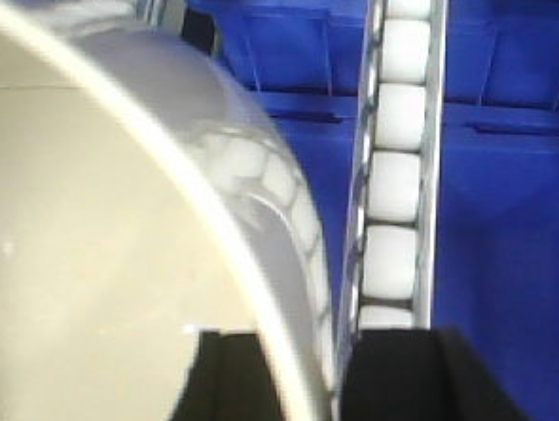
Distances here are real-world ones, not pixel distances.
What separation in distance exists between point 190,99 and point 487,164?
2.493ft

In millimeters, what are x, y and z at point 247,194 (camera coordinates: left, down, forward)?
(4, -2, 108)

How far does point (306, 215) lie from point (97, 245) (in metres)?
0.058

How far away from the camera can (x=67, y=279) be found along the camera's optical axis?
178 millimetres

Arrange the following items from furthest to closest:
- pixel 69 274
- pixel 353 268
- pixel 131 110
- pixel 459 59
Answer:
pixel 459 59 > pixel 353 268 > pixel 69 274 > pixel 131 110

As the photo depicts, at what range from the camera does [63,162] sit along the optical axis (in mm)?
171

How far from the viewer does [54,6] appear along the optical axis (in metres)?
0.099

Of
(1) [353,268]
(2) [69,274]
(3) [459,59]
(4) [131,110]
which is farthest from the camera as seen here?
(3) [459,59]

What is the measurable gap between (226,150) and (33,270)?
80 mm

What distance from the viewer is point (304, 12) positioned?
709 millimetres

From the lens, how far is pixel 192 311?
0.559 ft

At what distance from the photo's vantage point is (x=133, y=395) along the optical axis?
175 mm

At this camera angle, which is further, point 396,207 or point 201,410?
point 396,207

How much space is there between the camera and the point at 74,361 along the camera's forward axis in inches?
7.07

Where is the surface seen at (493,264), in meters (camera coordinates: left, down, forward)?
(-0.206, 0.052, 0.907)

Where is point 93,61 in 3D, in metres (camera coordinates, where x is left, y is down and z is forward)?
(0.018, -0.015, 0.095)

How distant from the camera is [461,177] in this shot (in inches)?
34.21

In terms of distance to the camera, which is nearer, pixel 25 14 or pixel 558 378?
pixel 25 14

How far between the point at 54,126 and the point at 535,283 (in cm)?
77.6

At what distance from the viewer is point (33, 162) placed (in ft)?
0.565

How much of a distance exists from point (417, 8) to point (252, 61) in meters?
0.377

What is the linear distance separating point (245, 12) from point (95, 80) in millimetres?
640

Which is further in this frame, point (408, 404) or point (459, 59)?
point (459, 59)
